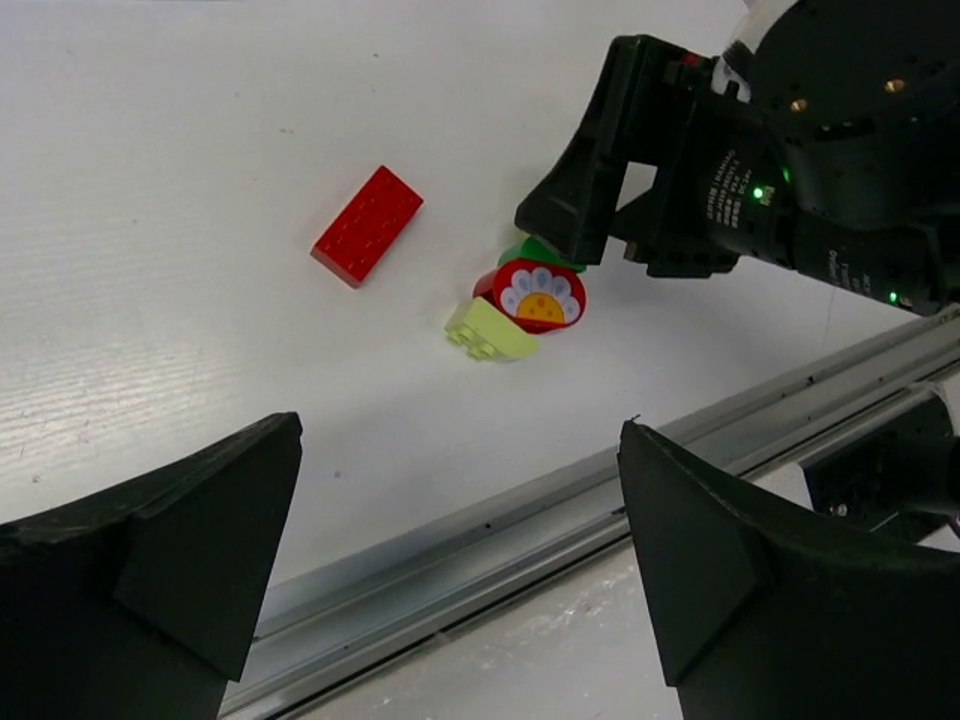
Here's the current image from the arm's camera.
### aim check on the red lego at [368, 225], tolerance 0.05 meters
No.

### Along the gripper's pointing direction, would the red lego at [368, 225] lie beyond a 0.3 meters advance?
No.

